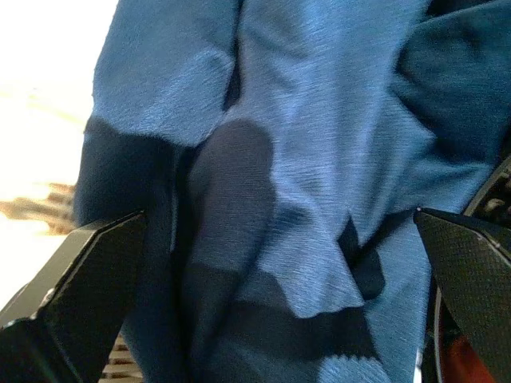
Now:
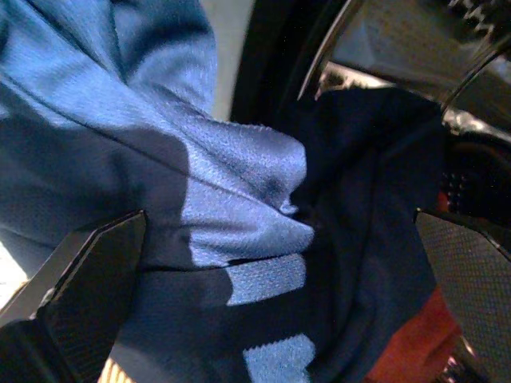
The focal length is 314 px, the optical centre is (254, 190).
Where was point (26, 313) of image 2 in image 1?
on the gripper
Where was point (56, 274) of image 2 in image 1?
on the gripper
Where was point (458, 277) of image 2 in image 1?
on the gripper
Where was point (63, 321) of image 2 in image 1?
on the gripper
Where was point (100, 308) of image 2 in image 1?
on the gripper
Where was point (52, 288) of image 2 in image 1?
on the gripper
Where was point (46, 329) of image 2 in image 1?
on the gripper
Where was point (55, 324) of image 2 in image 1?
on the gripper
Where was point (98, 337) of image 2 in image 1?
on the gripper
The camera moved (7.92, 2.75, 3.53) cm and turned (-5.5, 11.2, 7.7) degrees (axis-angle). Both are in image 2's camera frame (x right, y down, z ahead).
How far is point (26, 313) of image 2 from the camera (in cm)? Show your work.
Same point in image 1: it moves with the camera, so can't triangulate
Estimated depth ≈ 5.8 cm
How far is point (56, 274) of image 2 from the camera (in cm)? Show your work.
Same point in image 1: it moves with the camera, so can't triangulate
Estimated depth ≈ 6.8 cm
